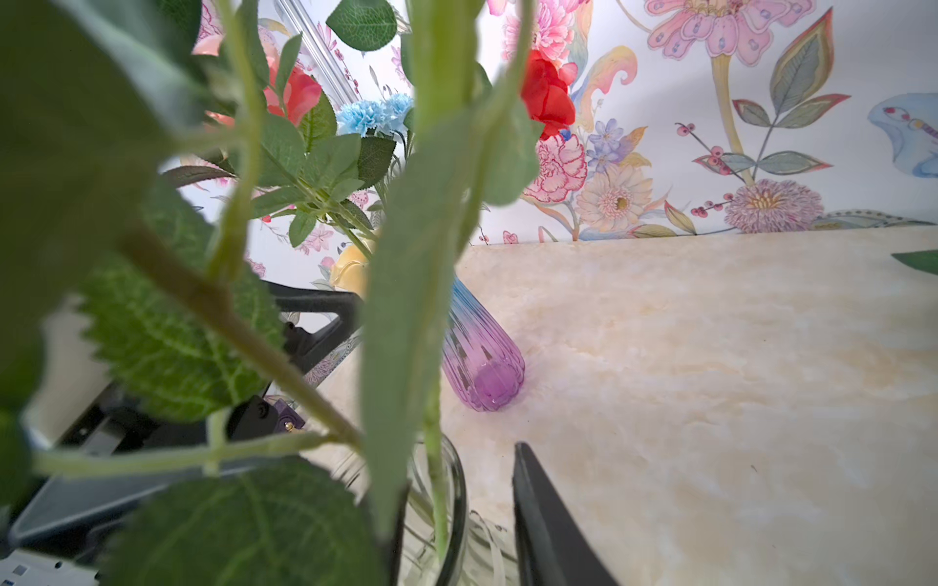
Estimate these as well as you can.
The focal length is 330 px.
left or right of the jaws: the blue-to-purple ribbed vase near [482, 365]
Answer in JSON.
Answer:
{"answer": "right"}
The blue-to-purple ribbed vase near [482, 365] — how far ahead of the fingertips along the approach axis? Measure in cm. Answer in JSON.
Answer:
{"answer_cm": 26.7}
